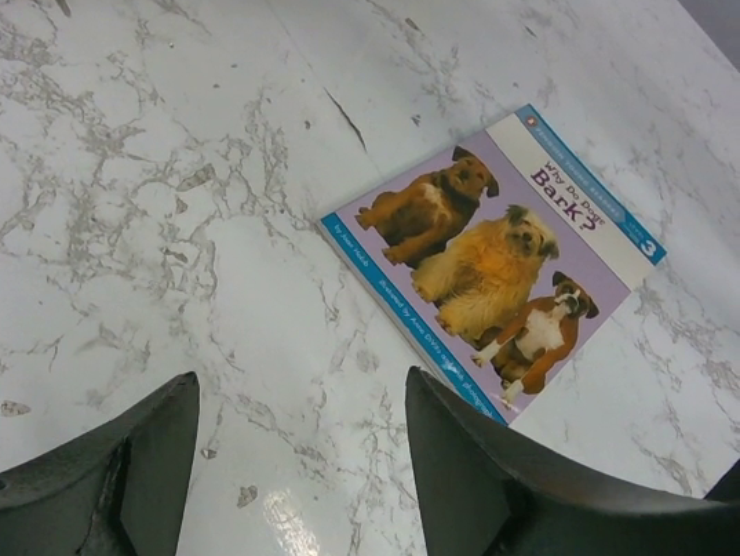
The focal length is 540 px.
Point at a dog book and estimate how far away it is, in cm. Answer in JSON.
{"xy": [496, 250], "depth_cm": 34.1}
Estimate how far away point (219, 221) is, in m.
0.29
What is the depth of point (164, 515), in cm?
11.3
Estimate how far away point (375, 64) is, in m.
0.38
